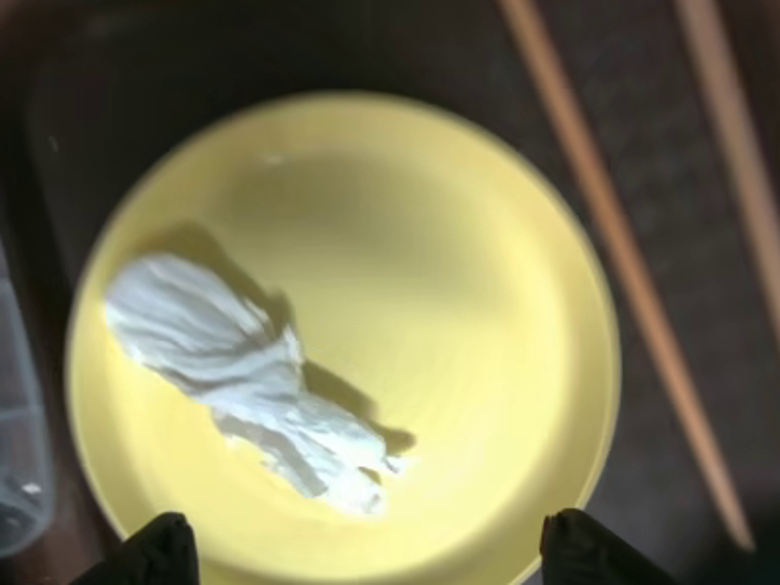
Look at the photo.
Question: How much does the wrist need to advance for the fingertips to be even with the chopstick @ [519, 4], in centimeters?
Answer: About 20.5 centimeters

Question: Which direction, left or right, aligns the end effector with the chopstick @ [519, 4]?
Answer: Right

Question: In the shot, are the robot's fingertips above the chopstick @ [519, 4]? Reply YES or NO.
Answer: NO

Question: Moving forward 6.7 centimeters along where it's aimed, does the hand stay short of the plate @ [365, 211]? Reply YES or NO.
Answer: YES

